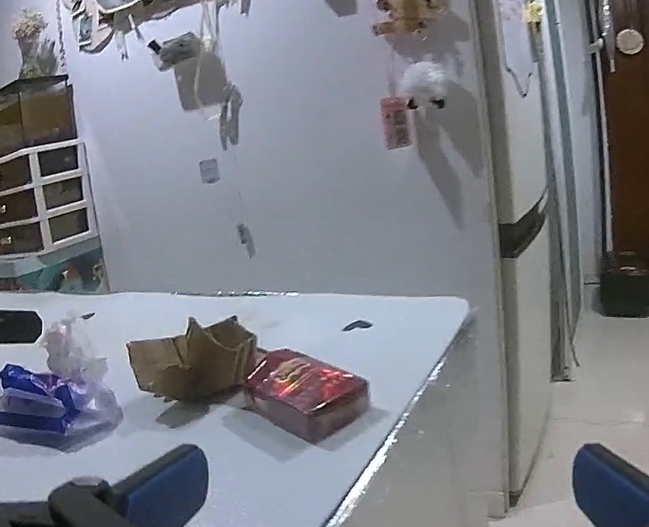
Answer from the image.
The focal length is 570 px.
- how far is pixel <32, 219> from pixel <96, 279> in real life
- roughly 27.8 centimetres
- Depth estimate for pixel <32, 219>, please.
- roughly 140.5 centimetres
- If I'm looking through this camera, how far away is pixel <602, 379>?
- roughly 174.7 centimetres
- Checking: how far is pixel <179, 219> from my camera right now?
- roughly 142.2 centimetres
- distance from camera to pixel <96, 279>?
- roughly 158.7 centimetres
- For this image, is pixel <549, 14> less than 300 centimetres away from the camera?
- yes
